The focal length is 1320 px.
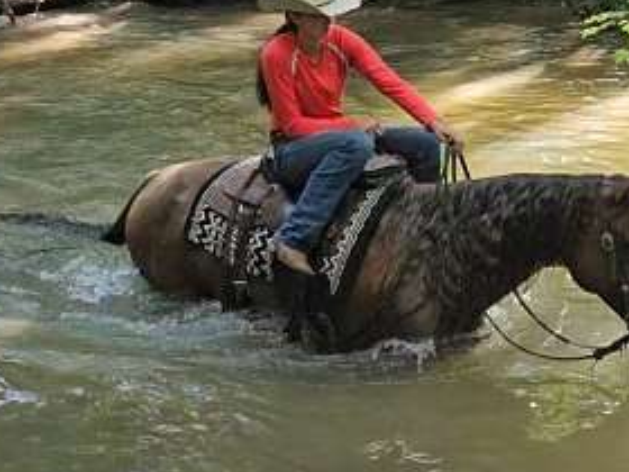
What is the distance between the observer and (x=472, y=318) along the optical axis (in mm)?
6181

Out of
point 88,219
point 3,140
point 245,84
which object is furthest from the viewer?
point 245,84

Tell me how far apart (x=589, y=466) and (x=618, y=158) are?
5.52 meters

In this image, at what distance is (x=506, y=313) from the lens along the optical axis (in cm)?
705

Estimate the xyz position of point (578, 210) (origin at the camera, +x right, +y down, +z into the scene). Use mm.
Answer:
(1132, -110, 5611)

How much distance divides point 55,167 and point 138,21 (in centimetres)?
777

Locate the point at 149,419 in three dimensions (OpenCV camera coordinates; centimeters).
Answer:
(-69, 76, 563)

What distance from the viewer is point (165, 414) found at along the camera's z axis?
568cm

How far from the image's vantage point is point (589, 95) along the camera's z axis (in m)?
12.7

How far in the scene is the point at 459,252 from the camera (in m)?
5.97

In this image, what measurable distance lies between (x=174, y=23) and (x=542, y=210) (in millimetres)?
12504

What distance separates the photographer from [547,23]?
16.9 m

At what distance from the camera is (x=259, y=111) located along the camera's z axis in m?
12.2

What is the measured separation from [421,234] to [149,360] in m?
1.43

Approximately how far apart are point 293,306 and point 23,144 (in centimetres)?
531

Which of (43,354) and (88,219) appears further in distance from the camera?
(88,219)

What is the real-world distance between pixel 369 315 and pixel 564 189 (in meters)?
1.16

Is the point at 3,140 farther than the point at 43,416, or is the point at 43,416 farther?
the point at 3,140

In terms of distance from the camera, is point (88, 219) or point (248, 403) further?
point (88, 219)

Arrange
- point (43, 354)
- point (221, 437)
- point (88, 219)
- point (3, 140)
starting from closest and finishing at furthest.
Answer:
point (221, 437) → point (43, 354) → point (88, 219) → point (3, 140)

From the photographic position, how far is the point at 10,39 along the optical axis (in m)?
16.4

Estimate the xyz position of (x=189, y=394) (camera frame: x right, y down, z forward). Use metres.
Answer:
(-0.55, 0.70, 5.93)

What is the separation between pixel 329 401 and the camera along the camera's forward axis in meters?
5.86
